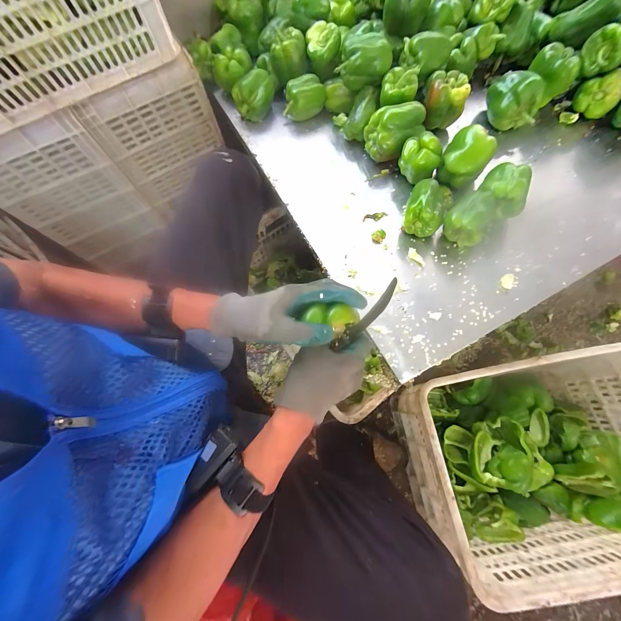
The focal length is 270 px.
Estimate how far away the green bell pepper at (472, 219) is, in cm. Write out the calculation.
Endpoints: (471, 191), (471, 247)
Real size: about 10.5 cm
Apparent size = 247 - 191 = 56 px
Depth = focal length * real size / apparent size = 270 * 10.5 / 56 = 50.6 cm
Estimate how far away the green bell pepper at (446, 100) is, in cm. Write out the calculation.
Endpoints: (442, 70), (442, 130)
Real size: about 13.3 cm
Apparent size = 130 - 70 = 60 px
Depth = focal length * real size / apparent size = 270 * 13.3 / 60 = 59.9 cm
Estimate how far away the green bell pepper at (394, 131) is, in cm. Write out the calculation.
Endpoints: (419, 102), (368, 156)
Real size: about 16.2 cm
Apparent size = sqrt((419 - 368)^2 + (156 - 102)^2) = 74 px
Depth = focal length * real size / apparent size = 270 * 16.2 / 74 = 59.1 cm
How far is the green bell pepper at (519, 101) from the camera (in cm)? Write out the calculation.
Endpoints: (515, 70), (515, 129)
Real size: about 13.1 cm
Apparent size = 129 - 70 = 59 px
Depth = focal length * real size / apparent size = 270 * 13.1 / 59 = 59.9 cm
